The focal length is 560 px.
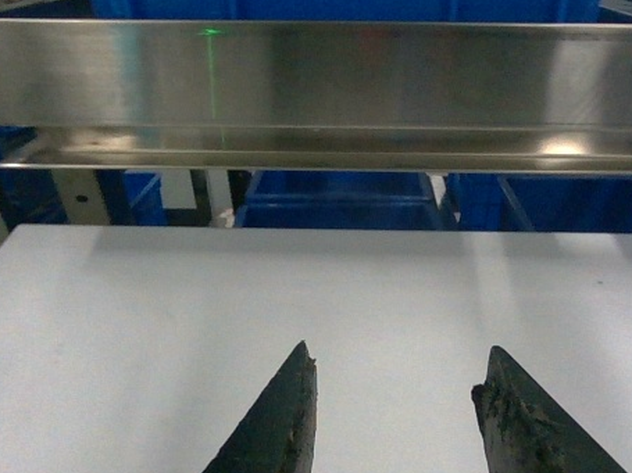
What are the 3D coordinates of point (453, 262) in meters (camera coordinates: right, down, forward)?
(0.111, 0.021, 0.442)

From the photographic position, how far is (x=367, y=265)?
1.455ft

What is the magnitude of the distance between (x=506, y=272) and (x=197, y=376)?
24.3cm

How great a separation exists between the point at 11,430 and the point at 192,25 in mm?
265

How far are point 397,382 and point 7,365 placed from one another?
0.256 metres

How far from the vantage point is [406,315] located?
398 mm

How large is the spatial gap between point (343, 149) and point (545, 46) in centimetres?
14.5

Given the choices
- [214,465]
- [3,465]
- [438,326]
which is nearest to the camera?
[214,465]

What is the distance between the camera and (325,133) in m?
0.394

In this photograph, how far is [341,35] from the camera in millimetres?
341

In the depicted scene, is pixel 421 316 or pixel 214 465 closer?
pixel 214 465

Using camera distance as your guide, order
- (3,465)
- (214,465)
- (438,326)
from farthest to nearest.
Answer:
(438,326) > (3,465) > (214,465)

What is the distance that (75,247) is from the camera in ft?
1.558

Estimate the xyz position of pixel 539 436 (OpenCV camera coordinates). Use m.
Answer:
(0.030, 0.027, 0.074)

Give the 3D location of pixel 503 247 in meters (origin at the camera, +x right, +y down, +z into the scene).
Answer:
(0.155, 0.009, 0.454)

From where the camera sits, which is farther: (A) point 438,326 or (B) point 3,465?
(A) point 438,326

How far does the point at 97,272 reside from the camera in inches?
17.70

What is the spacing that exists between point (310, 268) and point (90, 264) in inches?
6.94

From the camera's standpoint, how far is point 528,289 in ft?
1.364

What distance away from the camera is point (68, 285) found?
0.439m

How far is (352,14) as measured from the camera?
35.3cm

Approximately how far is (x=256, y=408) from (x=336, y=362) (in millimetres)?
294

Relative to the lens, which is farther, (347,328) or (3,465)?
(347,328)
